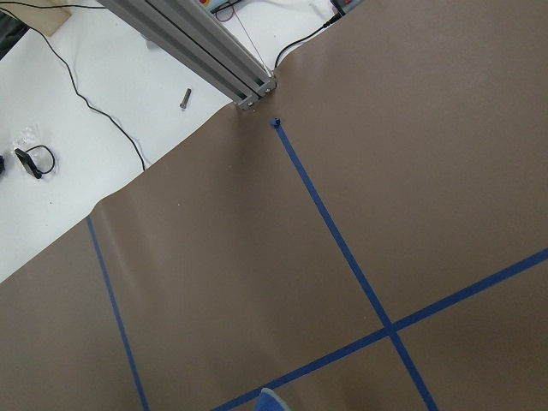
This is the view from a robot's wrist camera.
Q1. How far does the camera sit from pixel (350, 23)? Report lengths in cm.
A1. approximately 56.1 centimeters

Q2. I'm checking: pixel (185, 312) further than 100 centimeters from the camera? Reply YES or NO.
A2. NO

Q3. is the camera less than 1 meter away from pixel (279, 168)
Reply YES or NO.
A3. YES

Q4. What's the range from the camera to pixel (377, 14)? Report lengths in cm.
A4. approximately 54.6 centimeters

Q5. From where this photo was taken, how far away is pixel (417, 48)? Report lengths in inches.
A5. approximately 20.3 inches

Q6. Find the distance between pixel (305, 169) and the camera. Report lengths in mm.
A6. approximately 559 millimeters

